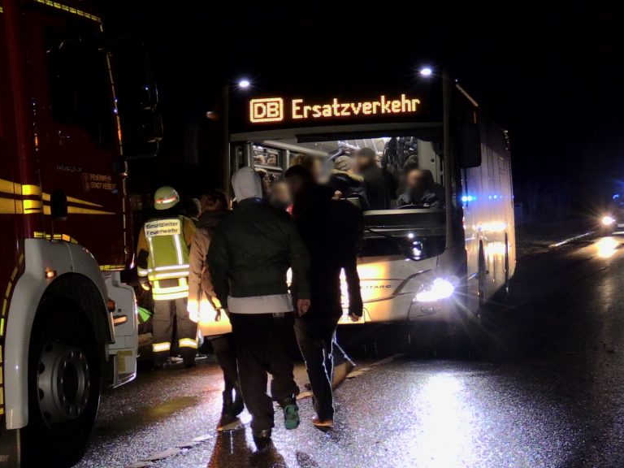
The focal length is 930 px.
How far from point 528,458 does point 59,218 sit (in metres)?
3.18

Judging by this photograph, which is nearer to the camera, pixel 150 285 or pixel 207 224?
pixel 207 224

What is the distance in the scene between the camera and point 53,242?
546 cm

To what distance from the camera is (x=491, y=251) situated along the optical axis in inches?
493

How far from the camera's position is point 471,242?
10.3m

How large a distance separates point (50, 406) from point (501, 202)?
34.0ft

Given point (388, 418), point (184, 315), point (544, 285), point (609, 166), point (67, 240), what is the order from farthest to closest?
point (609, 166) → point (544, 285) → point (184, 315) → point (388, 418) → point (67, 240)

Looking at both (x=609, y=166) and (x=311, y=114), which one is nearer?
(x=311, y=114)

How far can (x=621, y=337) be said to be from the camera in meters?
10.4

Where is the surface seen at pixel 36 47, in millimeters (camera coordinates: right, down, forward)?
(-1634, -1108, 5540)

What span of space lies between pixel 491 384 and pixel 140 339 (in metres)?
5.60

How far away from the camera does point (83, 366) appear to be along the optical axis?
5794 mm

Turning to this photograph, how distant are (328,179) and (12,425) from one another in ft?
18.9

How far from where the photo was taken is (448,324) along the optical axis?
955 cm

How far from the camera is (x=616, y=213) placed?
112 feet

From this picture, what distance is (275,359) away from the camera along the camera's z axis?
619cm

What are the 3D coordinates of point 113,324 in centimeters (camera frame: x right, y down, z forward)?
(-134, 61, 631)

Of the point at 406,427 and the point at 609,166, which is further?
the point at 609,166

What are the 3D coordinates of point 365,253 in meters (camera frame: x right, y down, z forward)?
(0.55, 0.21, 9.68)

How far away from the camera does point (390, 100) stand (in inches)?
382

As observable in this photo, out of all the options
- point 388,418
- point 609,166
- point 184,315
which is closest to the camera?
point 388,418

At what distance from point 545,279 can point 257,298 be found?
13.1m

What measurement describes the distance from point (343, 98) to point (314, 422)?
4.27 metres
